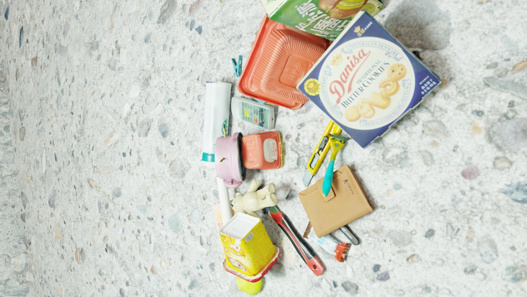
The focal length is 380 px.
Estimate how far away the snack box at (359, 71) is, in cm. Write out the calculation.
Edges: (336, 37), (414, 108)
Physical size ≈ 19.0 cm
Size in the image = sqrt((414 - 336)^2 + (108 - 37)^2) = 105 px
Depth = focal length * physical size / size in the image = 380 * 19.0 / 105 = 68.8 cm
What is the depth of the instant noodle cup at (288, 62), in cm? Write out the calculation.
Edges: (297, 29), (268, 102)
Physical size ≈ 16.0 cm
Size in the image = sqrt((297 - 268)^2 + (102 - 29)^2) = 79 px
Depth = focal length * physical size / size in the image = 380 * 16.0 / 79 = 77.0 cm
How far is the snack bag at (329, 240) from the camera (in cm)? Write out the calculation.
Edges: (305, 231), (347, 254)
Physical size ≈ 10.3 cm
Size in the image = sqrt((347 - 305)^2 + (254 - 231)^2) = 48 px
Depth = focal length * physical size / size in the image = 380 * 10.3 / 48 = 81.5 cm
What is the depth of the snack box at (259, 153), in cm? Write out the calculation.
Edges: (241, 150), (282, 150)
Physical size ≈ 9.6 cm
Size in the image = 282 - 241 = 41 px
Depth = focal length * physical size / size in the image = 380 * 9.6 / 41 = 89.0 cm
